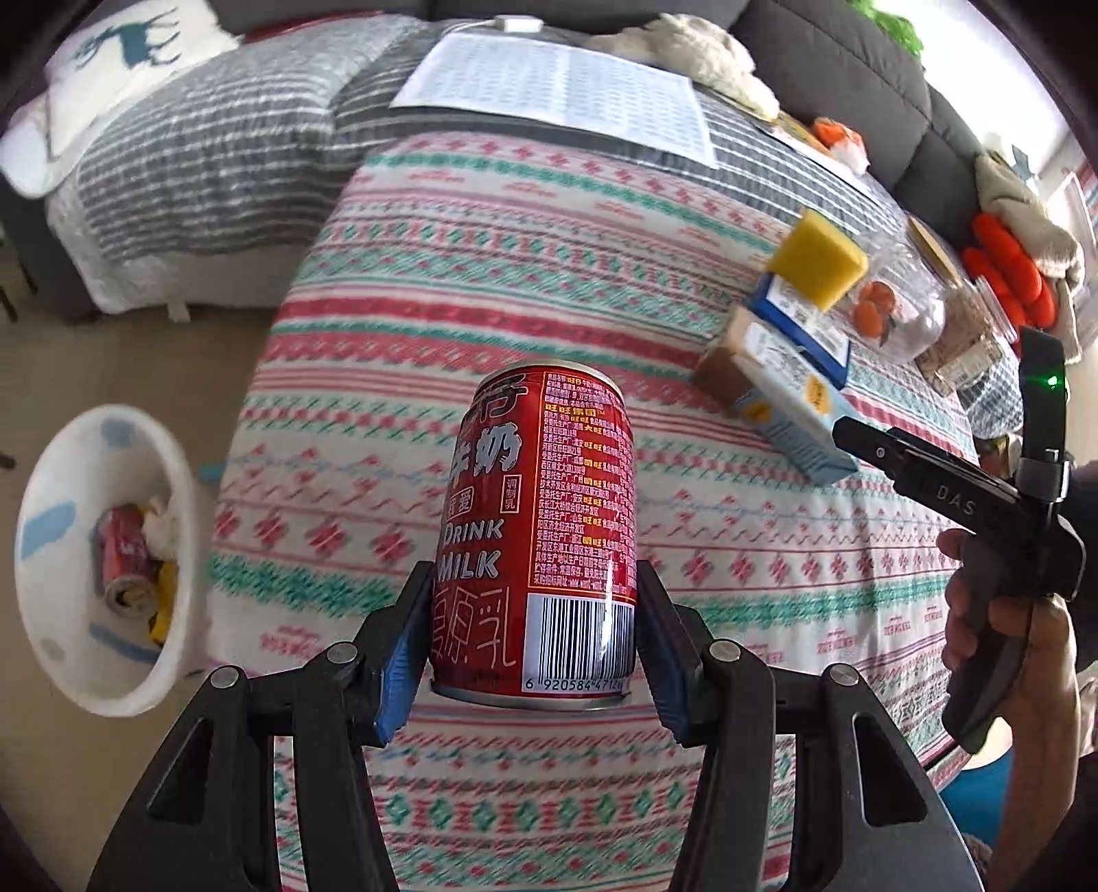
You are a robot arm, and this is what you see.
1. Is the red milk-drink can's width under 100 mm?
A) No
B) Yes
B)
